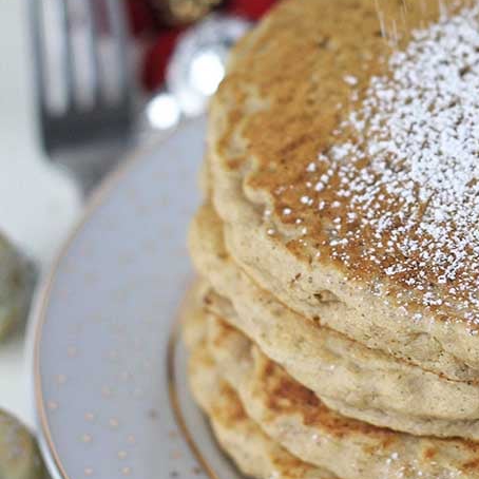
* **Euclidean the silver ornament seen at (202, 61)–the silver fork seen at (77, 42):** 3.0 cm
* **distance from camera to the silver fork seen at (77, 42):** 50.0 cm
